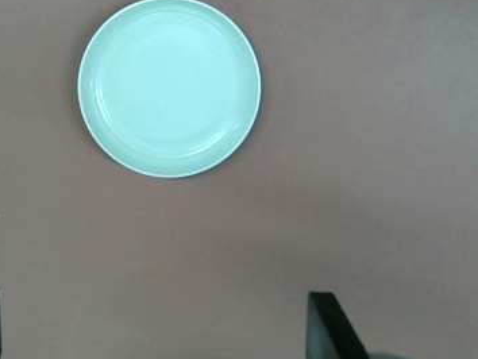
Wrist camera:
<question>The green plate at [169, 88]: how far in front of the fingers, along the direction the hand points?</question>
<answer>In the gripper's forward direction, the gap from the tips to the green plate at [169, 88] measures 0.432 m.</answer>
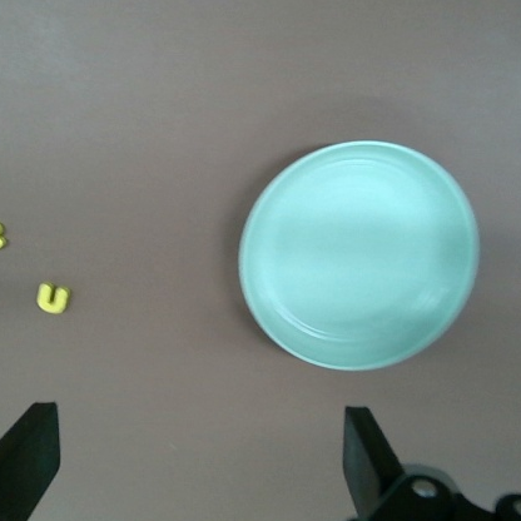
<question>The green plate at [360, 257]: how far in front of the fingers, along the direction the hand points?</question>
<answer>In the gripper's forward direction, the gap from the tips to the green plate at [360, 257] measures 0.264 m.</answer>
